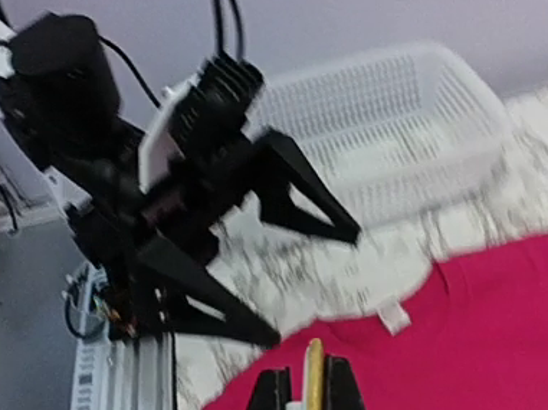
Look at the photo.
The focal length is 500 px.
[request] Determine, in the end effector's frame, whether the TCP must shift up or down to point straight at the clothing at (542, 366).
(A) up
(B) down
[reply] (B)
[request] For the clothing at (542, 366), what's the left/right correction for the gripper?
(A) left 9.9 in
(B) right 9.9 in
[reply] (B)
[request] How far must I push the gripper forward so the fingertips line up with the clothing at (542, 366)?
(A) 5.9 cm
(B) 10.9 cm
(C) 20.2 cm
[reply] (C)
